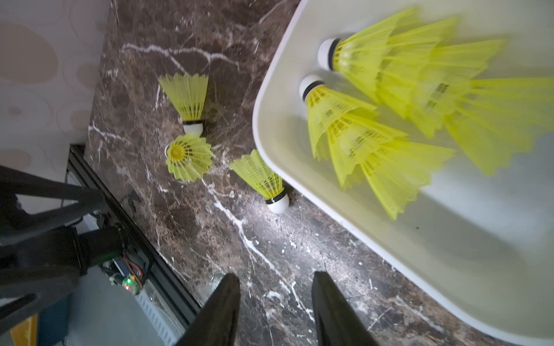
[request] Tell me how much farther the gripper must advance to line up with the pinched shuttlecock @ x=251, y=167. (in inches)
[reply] 4.6 in
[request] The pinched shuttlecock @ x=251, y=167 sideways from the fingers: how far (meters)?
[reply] 0.027 m to the left
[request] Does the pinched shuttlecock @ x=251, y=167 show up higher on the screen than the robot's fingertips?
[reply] yes
